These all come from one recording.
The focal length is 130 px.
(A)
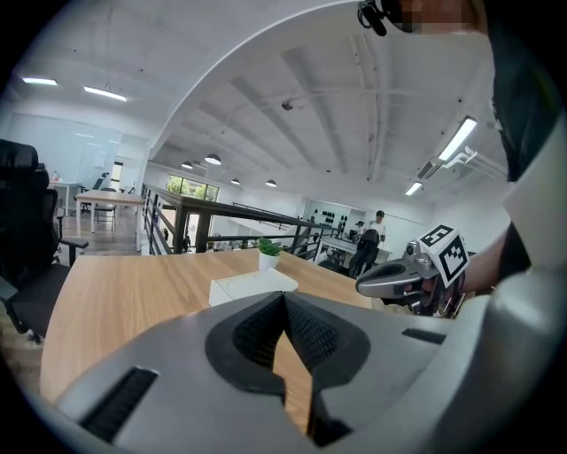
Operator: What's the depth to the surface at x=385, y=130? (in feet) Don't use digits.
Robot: Seven feet.
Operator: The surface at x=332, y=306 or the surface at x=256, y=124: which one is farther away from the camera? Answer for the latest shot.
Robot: The surface at x=256, y=124.
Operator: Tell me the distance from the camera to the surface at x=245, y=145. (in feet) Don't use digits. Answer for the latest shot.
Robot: Fifteen feet.
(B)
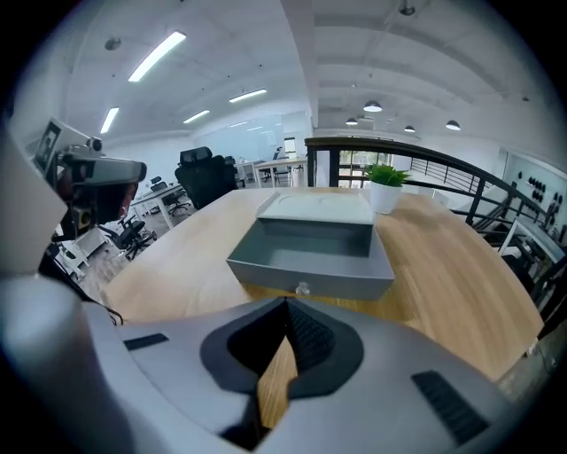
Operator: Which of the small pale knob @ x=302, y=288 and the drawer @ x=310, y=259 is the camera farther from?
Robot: The drawer.
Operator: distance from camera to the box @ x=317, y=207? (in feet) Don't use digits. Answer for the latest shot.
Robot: One foot.
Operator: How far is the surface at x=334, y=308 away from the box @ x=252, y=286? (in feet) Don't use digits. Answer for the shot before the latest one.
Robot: One foot.
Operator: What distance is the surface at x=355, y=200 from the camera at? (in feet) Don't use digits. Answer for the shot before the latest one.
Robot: Seventeen feet.
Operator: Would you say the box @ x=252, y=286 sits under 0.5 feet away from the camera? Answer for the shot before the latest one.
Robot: No.
